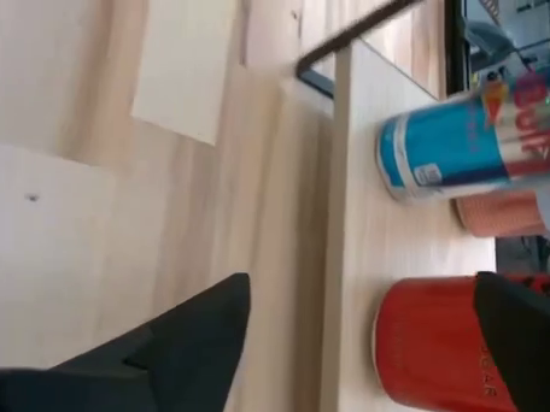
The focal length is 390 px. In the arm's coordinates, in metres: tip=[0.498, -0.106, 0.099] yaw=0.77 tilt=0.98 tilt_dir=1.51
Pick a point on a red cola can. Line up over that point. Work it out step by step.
Red cola can: pixel (438, 375)
Going straight down, the gripper lands at: (186, 295)
Error right in the picture ~ 0.077 m
Error up in the picture ~ -0.034 m
Picture right, in the arm's axes = (cos(yaw), sin(yaw)) = (cos(0.77), sin(0.77)) = (0.718, 0.696)
Picture up, in the arm's axes = (-sin(yaw), cos(yaw)) = (-0.696, 0.718)
Move = error right * picture right + error up * picture up = 0.077 * (0.718, 0.696) + (-0.034) * (-0.696, 0.718) = (0.079, 0.029) m
Goal = tip + move = (0.498, -0.106) + (0.079, 0.029) = (0.577, -0.077) m
Distance to move = sqrt(0.079**2 + 0.029**2) = 0.084 m
Lined up before moving (within 0.02 m)? 0.084 >= 0.02, so no
